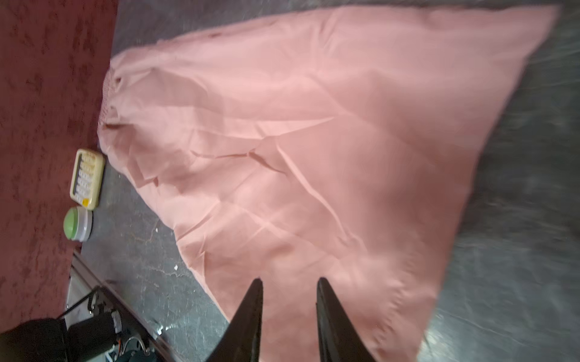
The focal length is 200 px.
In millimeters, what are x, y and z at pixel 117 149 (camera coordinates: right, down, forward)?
(-251, -37, 304)

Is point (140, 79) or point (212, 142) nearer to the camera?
point (212, 142)

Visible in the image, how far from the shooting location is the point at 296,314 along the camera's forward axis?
153 millimetres

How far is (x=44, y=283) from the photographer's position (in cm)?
52.4

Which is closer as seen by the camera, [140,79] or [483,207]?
[483,207]

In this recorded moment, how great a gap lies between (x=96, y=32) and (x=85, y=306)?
2.124 feet

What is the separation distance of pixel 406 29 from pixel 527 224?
0.492 feet

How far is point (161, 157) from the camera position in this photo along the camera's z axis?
0.290 meters

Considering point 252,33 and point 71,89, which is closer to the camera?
point 252,33

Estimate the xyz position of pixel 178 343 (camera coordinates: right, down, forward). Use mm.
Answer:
(-165, 239, 310)

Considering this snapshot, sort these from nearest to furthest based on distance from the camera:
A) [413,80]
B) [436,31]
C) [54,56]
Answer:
[436,31]
[413,80]
[54,56]

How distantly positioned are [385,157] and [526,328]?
5.41 inches

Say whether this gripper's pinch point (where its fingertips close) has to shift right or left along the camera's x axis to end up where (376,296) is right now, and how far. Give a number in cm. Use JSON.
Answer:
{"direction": "right", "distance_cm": 6.1}

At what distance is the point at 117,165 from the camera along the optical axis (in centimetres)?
31.2

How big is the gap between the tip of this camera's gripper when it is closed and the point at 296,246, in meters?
0.085

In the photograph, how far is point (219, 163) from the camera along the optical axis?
0.815 ft

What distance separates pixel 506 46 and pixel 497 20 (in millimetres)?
15

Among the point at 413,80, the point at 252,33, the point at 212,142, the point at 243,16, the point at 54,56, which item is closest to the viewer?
the point at 413,80

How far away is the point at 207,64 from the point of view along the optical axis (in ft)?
0.800

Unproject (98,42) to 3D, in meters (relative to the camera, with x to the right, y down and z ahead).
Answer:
(-0.513, -0.340, 0.555)

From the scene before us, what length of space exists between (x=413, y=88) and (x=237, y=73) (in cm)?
18.1

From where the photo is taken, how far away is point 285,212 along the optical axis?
19.7 centimetres

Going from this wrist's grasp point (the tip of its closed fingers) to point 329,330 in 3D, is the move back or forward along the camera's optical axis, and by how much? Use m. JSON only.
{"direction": "back", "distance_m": 0.027}

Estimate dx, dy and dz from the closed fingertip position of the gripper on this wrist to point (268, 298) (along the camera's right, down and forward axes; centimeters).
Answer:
(-1.3, 4.2, 6.9)

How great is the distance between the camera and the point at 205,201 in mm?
233

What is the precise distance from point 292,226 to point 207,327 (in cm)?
21.3

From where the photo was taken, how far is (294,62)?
0.203 metres
